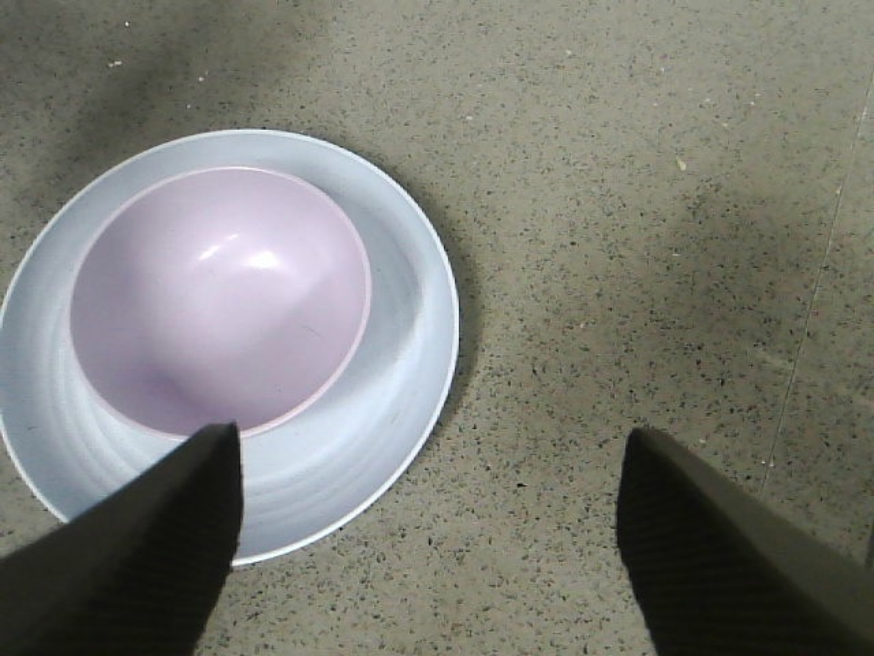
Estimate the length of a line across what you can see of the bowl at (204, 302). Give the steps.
True span ~ 12.8 cm
Edges: (70, 302), (369, 302)
Apparent span = 369 - 70 = 299 px
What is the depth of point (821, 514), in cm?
32.4
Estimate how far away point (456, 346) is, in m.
0.321
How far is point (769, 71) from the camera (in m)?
0.430
